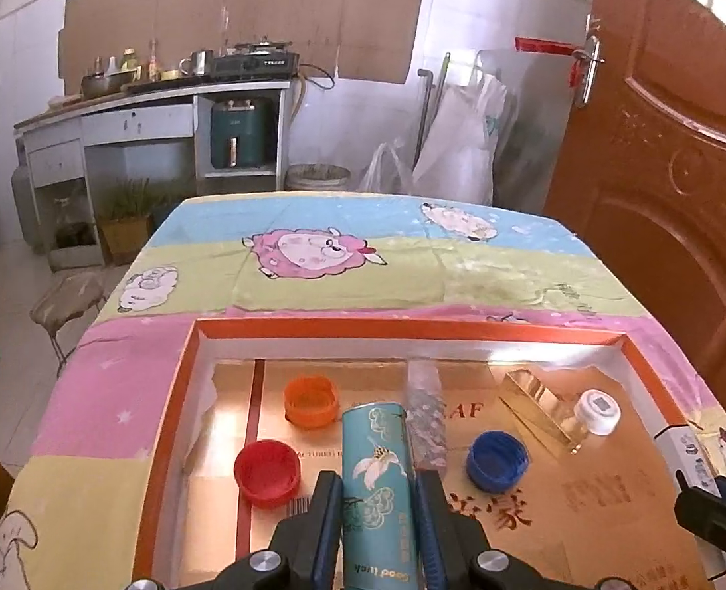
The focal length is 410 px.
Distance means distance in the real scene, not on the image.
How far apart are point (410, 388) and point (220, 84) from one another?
1435 mm

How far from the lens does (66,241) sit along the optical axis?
5.166ft

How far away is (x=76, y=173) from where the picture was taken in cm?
135.6

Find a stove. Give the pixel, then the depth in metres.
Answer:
[253, 64], 1.258 metres

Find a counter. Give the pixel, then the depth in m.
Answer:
(152, 106), 1.276 m

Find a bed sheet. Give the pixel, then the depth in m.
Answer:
(317, 259), 0.371 m

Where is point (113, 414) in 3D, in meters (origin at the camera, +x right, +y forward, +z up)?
(-0.147, 0.199, -0.062)

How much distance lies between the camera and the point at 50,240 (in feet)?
5.009

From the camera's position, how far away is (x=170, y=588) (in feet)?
0.399

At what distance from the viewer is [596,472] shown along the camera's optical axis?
188mm

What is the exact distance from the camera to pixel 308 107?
1.768 meters

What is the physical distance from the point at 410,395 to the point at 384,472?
0.094 meters

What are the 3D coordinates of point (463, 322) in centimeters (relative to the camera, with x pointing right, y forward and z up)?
(6.2, 24.7, -1.6)

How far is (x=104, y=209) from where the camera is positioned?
1.541 metres

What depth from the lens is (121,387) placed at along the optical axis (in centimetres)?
21.7

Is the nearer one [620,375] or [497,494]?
[497,494]

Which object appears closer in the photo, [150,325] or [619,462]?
[619,462]

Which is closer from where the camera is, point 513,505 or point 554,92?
point 513,505

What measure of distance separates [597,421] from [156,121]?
1615 mm

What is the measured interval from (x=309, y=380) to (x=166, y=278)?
0.633 feet
